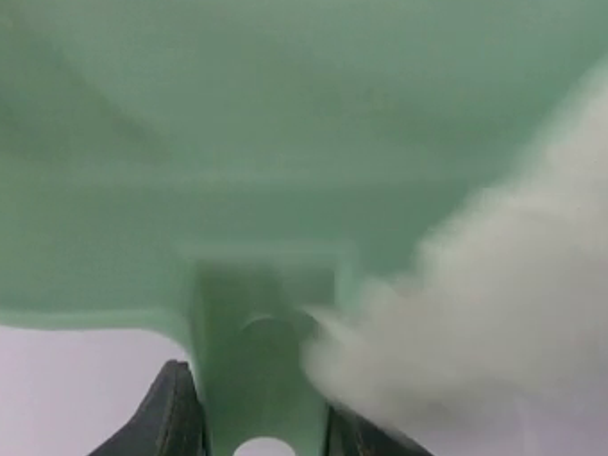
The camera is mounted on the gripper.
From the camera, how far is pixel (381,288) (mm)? 115 millimetres
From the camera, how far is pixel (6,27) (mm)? 112 millimetres
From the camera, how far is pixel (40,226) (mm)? 117 millimetres
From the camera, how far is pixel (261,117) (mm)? 121 millimetres
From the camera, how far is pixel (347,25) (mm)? 115 millimetres
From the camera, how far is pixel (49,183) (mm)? 122 millimetres
